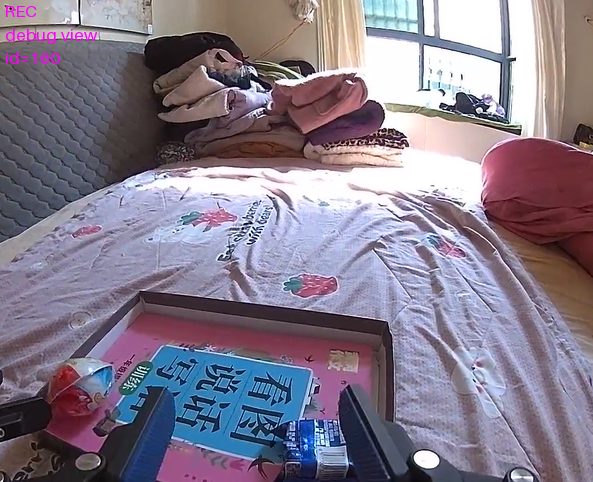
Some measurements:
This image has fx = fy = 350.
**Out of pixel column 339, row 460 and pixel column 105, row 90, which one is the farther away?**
pixel column 105, row 90

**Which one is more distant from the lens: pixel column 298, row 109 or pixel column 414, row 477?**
pixel column 298, row 109

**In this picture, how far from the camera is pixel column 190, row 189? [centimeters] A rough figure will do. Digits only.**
85

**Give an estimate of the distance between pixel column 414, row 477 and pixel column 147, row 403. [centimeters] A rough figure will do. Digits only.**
8

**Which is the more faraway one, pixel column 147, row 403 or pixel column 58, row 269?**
pixel column 58, row 269

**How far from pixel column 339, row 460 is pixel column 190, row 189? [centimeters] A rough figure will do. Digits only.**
77

